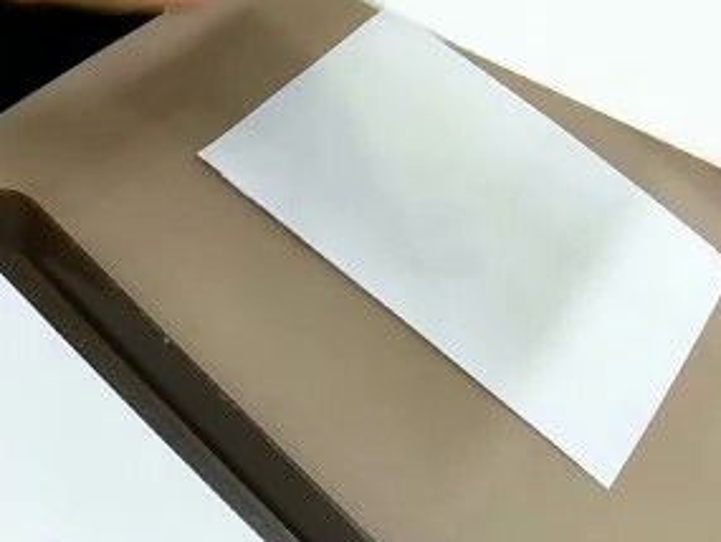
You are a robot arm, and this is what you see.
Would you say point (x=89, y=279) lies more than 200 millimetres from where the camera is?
yes

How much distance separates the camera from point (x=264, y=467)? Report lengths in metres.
0.441 metres, roughly.

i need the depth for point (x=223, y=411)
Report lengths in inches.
It's roughly 17.5 inches from the lens.

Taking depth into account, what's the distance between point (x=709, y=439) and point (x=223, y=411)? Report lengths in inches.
Approximately 12.1 inches.

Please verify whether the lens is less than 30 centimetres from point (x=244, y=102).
no

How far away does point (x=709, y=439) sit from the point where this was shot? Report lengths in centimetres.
Estimated at 54.1 centimetres.

